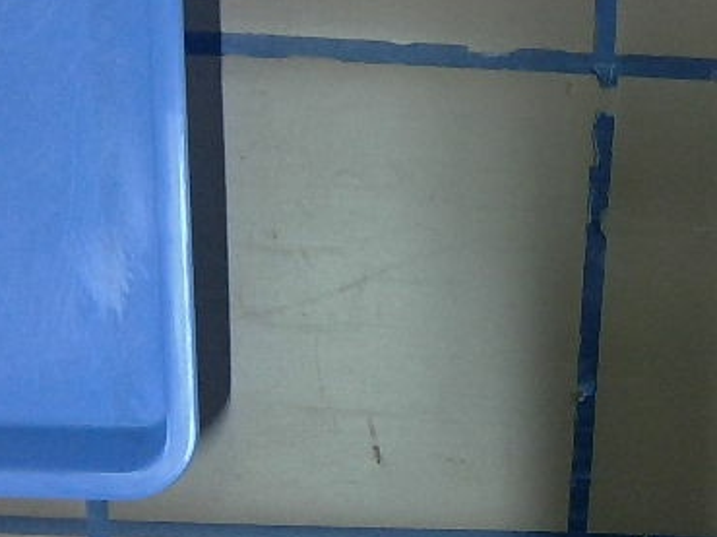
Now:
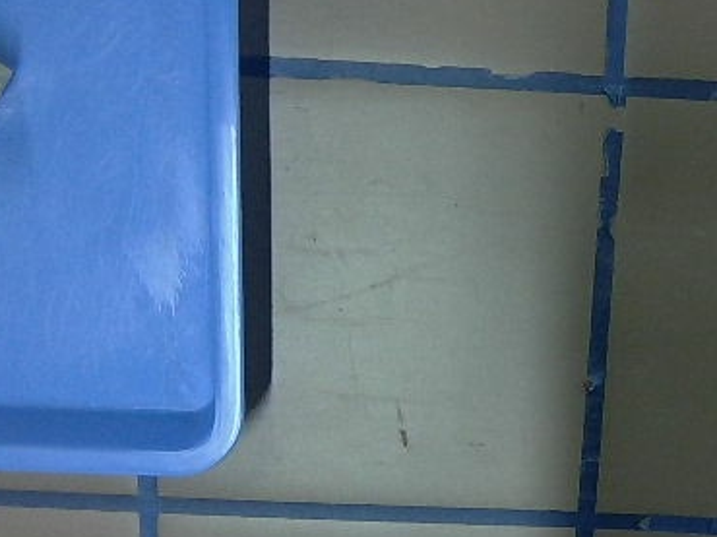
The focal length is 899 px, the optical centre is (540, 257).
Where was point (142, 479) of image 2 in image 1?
[90, 502]
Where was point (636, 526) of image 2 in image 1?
out of view
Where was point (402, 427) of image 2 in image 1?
[374, 443]
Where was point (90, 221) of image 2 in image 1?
[24, 219]
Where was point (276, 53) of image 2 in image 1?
[228, 28]
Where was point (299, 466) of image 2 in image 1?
[261, 485]
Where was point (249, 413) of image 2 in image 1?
[205, 429]
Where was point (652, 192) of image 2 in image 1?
[646, 183]
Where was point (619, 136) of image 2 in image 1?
[610, 121]
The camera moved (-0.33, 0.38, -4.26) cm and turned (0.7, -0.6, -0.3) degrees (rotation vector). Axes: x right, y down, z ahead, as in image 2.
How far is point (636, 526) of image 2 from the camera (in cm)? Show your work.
In image 1: out of view, so can't triangulate
Depth by eye ≈ 50.1 cm
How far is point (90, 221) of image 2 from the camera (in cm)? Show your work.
In image 1: (24, 219)
Lens distortion: small
Corrected for the turn = (24, 219) rotated by (-0.7, 0.6, 0.3) degrees = (37, 228)
Parallax in x = 37 - 90 = -53 px
Pixels from centre = 37 - 540 = -503 px
Depth = (focal length · move right - pixels from centre · move ahead) / parallax = (899 · (-0.33) - (-503) · (-4.26)) / (-53) = (-296.67 - 2142.78) / (-53) = -2439.45 / (-53) = 46.0 cm
